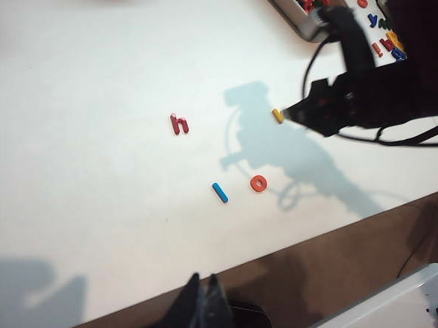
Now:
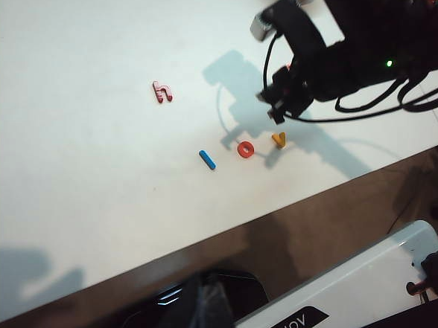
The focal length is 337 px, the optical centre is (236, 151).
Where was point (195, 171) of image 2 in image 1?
[208, 204]
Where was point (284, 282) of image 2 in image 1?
[293, 318]
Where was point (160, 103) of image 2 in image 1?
[177, 134]
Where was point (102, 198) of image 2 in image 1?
[115, 228]
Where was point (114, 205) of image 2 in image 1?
[126, 236]
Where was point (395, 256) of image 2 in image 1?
[410, 300]
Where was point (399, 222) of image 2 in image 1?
[414, 259]
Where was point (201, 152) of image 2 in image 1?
[214, 185]
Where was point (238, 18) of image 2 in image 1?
[255, 55]
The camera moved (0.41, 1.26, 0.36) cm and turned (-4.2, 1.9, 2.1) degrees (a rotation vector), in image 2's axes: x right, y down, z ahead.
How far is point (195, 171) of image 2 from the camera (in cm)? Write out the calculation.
In image 1: (208, 204)
Lens distortion: small
With the camera's turn undone = (208, 204) rotated by (4.2, -1.9, -2.1) degrees = (199, 180)
Shift in y = 180 - 171 = 9 px, too small to triangulate
Depth by eye ≈ 46.1 cm
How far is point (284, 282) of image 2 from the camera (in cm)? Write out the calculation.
In image 1: (293, 318)
Lens distortion: small
With the camera's turn undone = (293, 318) rotated by (4.2, -1.9, -2.1) degrees = (285, 286)
Shift in y = 286 - 282 = 4 px, too small to triangulate
Depth by eye ≈ 119.9 cm
